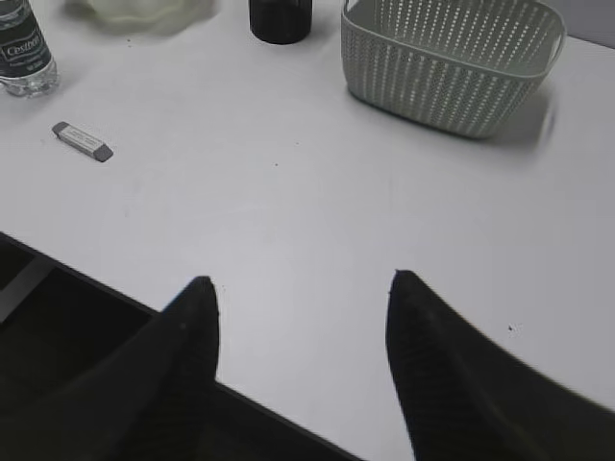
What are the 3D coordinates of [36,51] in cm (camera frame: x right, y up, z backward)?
(-26.8, 15.9, -46.7)

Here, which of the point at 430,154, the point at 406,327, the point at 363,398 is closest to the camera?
the point at 406,327

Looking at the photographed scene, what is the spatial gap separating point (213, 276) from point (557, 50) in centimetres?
36.5

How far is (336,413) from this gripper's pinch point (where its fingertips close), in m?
0.224

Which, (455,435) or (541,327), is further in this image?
(541,327)

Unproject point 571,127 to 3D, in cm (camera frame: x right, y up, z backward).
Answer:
(27.6, 9.1, -50.1)

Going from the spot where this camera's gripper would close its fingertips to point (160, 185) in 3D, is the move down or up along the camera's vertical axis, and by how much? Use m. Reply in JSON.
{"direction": "up", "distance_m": 0.050}

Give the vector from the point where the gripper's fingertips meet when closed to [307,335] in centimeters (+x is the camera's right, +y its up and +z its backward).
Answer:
(0.0, -6.5, -22.7)

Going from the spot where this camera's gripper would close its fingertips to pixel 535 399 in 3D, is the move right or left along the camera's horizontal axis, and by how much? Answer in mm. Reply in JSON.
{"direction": "right", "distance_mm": 34}

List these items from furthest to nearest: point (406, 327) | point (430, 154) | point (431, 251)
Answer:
point (430, 154) → point (431, 251) → point (406, 327)

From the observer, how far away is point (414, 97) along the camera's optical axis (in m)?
0.464

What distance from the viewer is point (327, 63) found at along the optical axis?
1.809ft

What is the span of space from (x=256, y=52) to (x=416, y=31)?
191mm

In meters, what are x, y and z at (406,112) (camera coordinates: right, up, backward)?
(0.101, 0.104, -0.487)

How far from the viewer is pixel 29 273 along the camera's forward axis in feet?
3.666

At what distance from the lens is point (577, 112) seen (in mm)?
516

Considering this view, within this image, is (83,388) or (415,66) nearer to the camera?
(83,388)

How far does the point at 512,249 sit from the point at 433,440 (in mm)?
347

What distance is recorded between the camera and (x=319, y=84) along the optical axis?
0.528 metres

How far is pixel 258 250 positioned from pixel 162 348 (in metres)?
0.308

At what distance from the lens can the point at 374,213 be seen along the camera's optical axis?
41.9 centimetres

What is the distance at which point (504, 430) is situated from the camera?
2.39 inches

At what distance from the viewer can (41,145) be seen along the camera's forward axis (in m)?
0.454

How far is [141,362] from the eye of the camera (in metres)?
0.079

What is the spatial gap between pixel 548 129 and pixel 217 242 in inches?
14.20

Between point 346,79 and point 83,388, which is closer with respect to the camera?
point 83,388

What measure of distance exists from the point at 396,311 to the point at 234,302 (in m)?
0.266
